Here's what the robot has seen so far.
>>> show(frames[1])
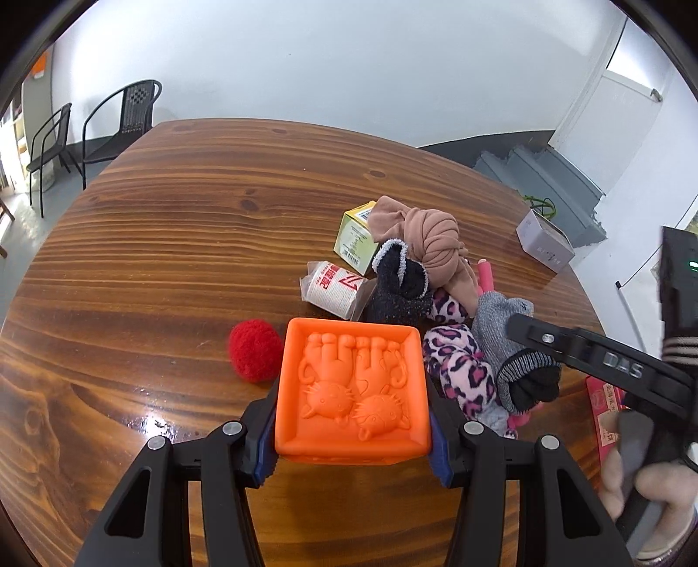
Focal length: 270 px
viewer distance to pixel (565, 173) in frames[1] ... 48.7 inches
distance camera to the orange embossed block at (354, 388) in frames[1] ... 3.6 inches
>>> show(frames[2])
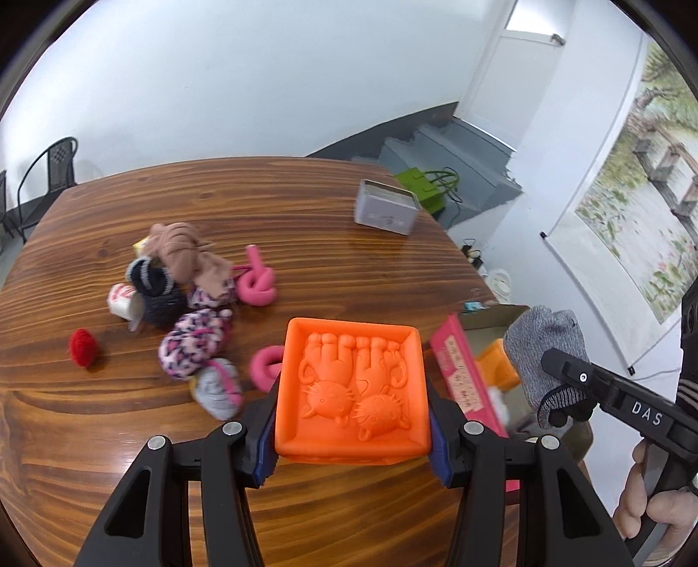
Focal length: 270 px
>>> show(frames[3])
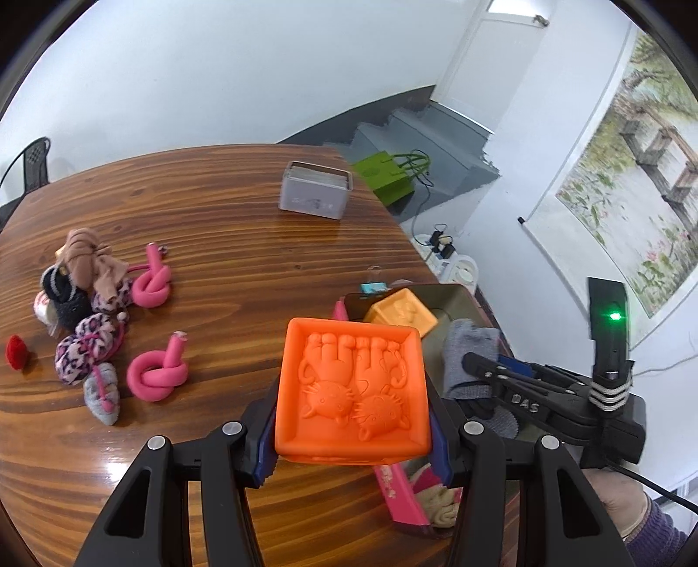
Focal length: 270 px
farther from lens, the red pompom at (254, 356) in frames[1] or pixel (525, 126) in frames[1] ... pixel (525, 126) in frames[1]
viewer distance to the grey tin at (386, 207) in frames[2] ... 17.5 inches
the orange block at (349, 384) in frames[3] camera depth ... 3.6 inches
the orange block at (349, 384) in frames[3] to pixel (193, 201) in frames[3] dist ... 17.1 inches
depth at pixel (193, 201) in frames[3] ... 14.5 inches
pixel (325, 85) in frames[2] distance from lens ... 50.2 inches
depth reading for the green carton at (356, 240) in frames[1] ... 9.7 inches
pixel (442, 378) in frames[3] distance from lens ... 11.5 inches
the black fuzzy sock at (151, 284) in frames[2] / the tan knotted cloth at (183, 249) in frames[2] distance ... 2.1 inches
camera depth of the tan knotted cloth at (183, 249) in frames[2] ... 9.2 inches
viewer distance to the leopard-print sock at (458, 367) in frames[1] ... 6.6 inches
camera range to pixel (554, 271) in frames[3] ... 35.2 inches
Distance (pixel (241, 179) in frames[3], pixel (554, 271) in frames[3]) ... 45.6 inches
